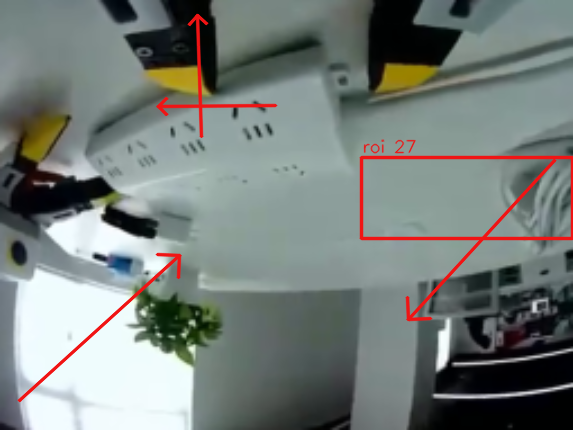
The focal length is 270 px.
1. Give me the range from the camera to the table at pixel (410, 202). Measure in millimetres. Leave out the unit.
262
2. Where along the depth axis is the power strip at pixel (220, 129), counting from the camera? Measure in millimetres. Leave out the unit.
140
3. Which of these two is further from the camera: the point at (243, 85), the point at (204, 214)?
point at (204, 214)
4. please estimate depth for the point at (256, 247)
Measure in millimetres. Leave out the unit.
493
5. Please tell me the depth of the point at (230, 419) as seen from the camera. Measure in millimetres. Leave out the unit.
2115
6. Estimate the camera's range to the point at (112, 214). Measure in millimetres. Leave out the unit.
355
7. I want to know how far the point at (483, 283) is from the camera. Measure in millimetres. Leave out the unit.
1091
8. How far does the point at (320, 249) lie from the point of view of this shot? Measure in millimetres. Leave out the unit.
463
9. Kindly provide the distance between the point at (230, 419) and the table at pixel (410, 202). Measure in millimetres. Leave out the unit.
2882
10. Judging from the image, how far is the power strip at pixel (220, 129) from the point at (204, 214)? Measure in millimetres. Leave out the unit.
229
